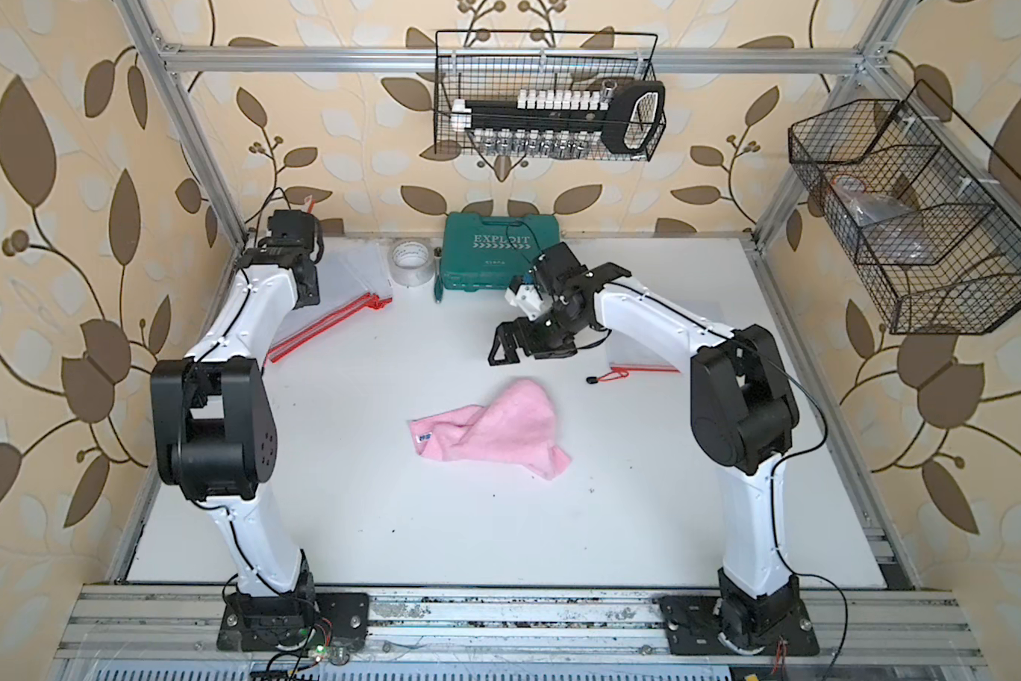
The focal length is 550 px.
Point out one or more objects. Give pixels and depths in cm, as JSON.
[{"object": "clear tape roll", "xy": [411, 263], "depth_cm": 116.8}, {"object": "black socket holder rail", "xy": [536, 122], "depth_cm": 86.0}, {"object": "clear plastic bag in basket", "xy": [893, 231], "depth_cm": 71.3}]
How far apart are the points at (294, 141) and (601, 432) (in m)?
0.796
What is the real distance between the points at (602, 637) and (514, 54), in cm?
89.6
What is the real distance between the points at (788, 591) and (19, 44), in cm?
114.3
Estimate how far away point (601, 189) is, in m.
1.171
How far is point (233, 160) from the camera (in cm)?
111.3
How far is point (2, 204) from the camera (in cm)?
65.1
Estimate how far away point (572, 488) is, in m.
0.903
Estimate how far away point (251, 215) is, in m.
1.237
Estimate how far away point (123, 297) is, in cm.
87.0
